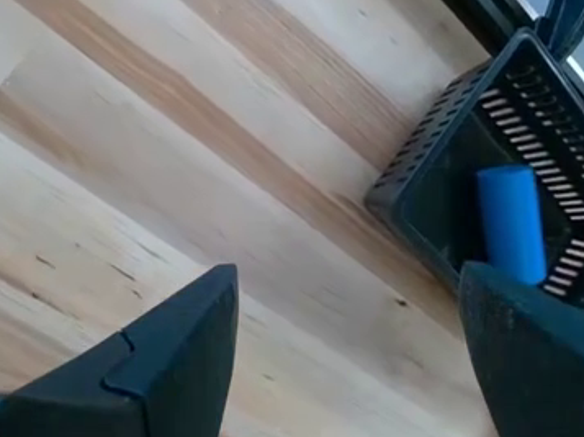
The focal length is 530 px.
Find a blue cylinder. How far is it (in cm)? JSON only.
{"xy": [511, 210], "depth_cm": 28.1}
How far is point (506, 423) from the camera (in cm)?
8.7
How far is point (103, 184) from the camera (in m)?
0.22
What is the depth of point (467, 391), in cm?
30.9
